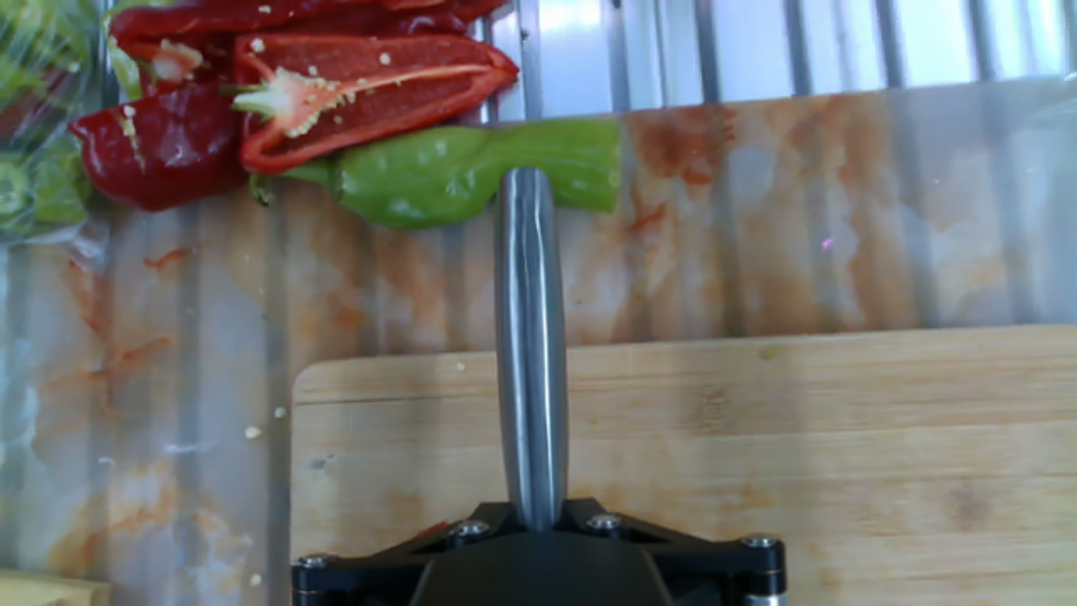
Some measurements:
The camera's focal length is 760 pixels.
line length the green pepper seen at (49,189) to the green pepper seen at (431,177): 0.171 m.
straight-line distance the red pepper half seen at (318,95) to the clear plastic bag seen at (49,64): 0.132 m.
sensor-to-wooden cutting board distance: 0.300 m.
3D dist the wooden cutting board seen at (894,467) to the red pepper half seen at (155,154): 0.323 m.
